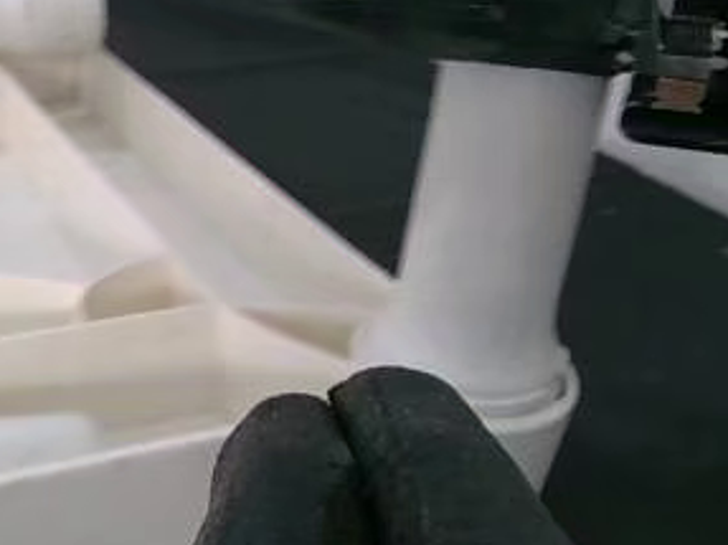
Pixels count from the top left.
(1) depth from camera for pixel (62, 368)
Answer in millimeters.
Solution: 239 mm
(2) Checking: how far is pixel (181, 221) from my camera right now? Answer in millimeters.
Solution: 385 mm
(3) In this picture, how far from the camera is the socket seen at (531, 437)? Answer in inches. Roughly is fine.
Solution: 10 in
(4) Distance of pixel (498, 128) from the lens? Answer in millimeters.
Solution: 226 mm
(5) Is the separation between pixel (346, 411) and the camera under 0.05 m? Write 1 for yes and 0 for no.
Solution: 0
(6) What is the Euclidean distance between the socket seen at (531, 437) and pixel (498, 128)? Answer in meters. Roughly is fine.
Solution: 0.08 m
